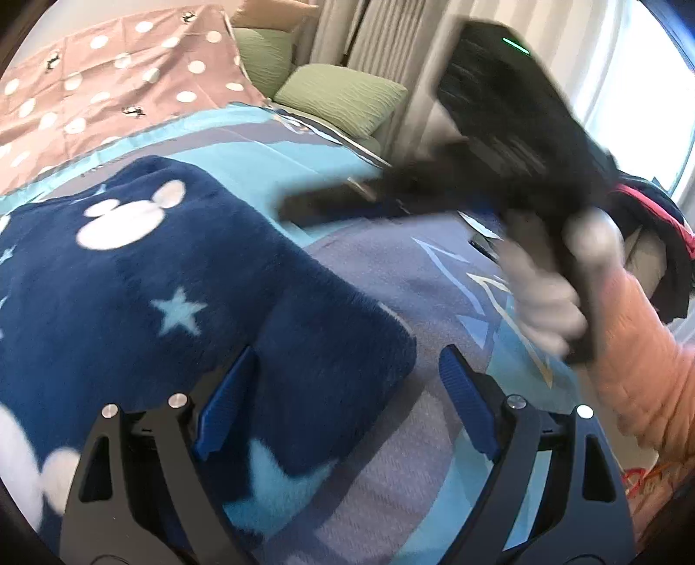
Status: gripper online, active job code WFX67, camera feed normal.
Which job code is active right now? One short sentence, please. The active job code is WFX67.
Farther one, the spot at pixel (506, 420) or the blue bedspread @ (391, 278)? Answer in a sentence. The farther one is the blue bedspread @ (391, 278).
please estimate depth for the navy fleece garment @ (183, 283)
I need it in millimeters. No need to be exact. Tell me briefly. Somewhere near 118 mm.
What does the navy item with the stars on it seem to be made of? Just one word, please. Fabric
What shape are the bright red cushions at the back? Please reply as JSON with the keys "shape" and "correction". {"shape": "roughly square or rectangular", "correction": "The cushions at the back are not bright red; they are mostly green."}
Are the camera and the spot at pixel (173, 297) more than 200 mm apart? No
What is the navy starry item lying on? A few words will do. A bed with a patterned cover
